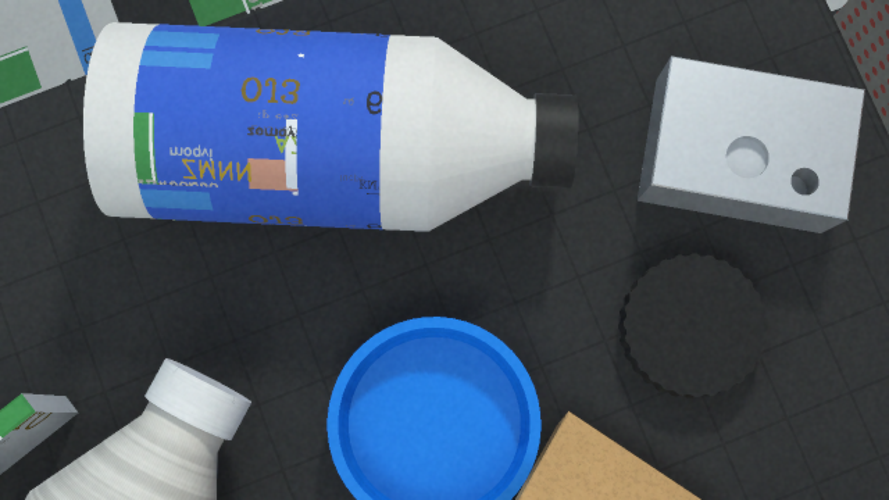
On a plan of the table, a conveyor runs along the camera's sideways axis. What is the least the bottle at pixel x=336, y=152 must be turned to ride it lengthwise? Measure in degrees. 3
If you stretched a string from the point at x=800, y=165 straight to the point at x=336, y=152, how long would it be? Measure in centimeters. 15.1
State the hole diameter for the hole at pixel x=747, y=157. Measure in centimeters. 1.4
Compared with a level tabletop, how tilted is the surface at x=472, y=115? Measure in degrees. 32
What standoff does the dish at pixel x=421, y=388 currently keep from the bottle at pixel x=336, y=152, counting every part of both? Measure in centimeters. 2.8
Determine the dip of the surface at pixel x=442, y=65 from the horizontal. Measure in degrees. 44
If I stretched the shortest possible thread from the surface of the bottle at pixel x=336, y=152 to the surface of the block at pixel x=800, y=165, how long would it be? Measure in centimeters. 2.6
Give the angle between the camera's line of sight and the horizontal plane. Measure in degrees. 82
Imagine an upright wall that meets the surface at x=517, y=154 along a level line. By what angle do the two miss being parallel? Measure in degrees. 45
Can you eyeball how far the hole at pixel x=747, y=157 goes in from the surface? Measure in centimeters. 0.3
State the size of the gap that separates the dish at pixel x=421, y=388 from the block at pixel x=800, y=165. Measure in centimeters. 6.9
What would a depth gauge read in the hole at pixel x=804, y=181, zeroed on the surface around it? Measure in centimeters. 1.3
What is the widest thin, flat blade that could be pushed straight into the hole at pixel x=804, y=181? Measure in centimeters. 0.9
